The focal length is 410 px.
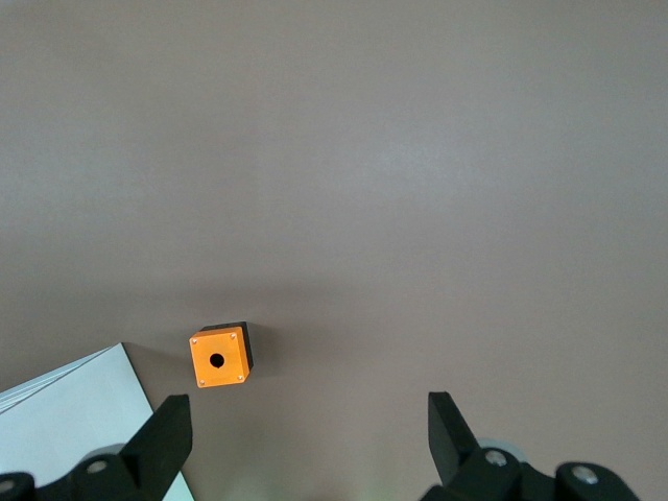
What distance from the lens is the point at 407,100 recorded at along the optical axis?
60.7cm

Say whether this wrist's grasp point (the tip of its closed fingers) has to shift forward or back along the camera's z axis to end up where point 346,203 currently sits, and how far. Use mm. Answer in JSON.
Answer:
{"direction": "forward", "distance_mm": 462}

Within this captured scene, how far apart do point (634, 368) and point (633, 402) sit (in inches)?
2.21

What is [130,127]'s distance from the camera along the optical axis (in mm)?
621

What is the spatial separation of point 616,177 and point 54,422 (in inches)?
32.70

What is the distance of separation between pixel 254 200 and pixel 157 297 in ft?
0.73

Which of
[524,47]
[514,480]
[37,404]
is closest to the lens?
[514,480]

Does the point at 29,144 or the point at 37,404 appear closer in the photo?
the point at 37,404

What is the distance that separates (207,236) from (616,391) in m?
0.70

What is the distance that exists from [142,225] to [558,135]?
659 millimetres

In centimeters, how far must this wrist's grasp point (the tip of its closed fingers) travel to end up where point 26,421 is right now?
43.9

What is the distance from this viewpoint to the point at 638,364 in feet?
2.10

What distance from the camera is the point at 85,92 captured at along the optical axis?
616 millimetres

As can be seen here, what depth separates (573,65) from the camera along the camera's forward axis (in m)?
0.60

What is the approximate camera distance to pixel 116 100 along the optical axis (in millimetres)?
617

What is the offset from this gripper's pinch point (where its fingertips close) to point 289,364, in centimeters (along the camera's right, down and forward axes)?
(-6.5, 12.3, 49.0)

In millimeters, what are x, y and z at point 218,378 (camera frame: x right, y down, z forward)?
(-174, 186, 594)

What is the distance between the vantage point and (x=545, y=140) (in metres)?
0.61

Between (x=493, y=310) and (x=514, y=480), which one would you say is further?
(x=493, y=310)

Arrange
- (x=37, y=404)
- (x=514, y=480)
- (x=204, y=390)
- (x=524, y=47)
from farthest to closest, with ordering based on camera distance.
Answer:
(x=204, y=390), (x=524, y=47), (x=37, y=404), (x=514, y=480)

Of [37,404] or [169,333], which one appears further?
[169,333]

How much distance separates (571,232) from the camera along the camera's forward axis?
622 millimetres

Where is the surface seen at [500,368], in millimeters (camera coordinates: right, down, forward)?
(264, 188, 647)

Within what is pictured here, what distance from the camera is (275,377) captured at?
0.66 metres

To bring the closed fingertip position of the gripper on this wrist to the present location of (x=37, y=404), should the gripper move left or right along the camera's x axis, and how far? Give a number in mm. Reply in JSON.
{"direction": "left", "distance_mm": 328}

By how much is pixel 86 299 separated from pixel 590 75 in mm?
856

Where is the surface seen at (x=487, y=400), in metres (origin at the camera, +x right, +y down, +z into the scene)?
(0.246, 0.241, 0.653)
